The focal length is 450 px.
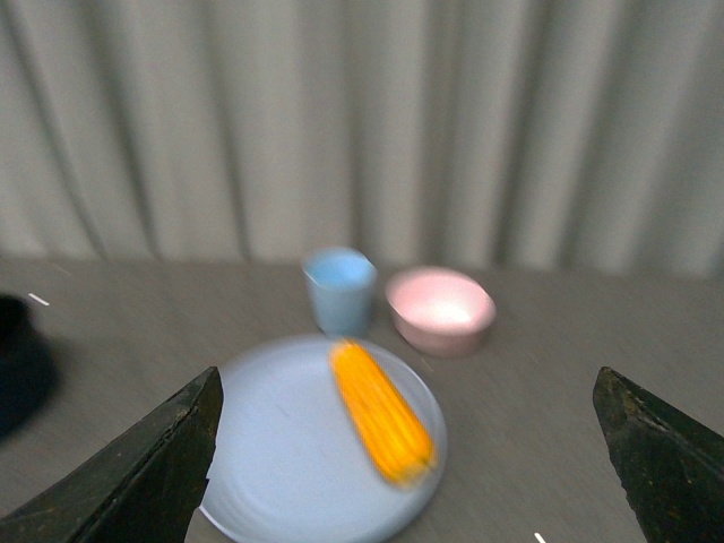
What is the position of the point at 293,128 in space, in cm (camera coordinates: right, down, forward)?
(-9.0, -19.4, 58.6)

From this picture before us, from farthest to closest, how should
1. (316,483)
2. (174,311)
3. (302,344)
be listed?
(174,311)
(302,344)
(316,483)

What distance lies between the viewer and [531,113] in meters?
0.615

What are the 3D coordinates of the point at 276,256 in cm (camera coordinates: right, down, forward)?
(-13.5, -3.3, 71.0)

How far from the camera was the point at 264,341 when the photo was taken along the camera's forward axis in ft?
1.747

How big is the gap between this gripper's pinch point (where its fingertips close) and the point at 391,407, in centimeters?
29.9

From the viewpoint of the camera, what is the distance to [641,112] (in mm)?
585

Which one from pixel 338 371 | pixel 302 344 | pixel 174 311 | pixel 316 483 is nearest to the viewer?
pixel 316 483

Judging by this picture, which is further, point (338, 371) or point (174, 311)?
point (174, 311)

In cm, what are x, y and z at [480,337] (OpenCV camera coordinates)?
(13.6, 7.0, 52.0)

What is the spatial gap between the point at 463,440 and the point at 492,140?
39.4 centimetres

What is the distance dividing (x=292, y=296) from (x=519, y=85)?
1.322 ft

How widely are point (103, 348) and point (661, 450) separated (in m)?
0.572

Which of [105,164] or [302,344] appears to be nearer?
[302,344]

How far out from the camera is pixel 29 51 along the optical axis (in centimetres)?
54.3

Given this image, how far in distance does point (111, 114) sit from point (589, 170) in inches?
26.17

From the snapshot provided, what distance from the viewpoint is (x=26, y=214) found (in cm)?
68.8

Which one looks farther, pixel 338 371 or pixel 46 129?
pixel 46 129

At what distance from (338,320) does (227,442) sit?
0.609 feet

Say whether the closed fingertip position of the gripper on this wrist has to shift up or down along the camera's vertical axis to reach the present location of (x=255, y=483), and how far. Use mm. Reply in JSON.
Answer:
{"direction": "down", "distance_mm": 150}

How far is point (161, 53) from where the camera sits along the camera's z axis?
1.743ft

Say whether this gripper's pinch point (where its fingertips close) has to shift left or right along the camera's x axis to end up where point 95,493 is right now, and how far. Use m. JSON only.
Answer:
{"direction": "left", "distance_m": 0.046}

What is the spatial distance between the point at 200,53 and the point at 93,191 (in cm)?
26.3

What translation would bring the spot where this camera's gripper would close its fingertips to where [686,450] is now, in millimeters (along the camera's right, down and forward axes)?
(46, 6, -26)

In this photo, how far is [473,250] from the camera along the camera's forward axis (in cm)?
69.8

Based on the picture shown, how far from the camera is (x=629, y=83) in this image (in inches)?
22.86

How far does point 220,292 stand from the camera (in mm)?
618
